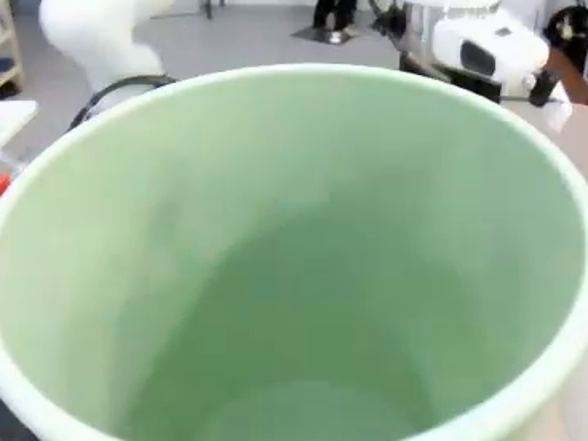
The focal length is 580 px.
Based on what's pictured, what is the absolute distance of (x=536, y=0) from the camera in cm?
346.3

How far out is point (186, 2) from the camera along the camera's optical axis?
3.925 metres

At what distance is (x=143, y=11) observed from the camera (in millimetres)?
779

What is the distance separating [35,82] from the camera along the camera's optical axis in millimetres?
3347

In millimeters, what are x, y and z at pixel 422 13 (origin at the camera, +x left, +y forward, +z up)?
(-97, 419, 160)

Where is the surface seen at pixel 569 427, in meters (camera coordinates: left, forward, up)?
(-0.235, 0.432, -0.172)

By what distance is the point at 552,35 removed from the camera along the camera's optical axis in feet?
10.978

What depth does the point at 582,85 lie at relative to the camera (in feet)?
9.668

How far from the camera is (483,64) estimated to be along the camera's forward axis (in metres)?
0.398

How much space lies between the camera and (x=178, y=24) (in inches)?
149.44

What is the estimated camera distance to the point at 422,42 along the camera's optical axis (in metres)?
0.427
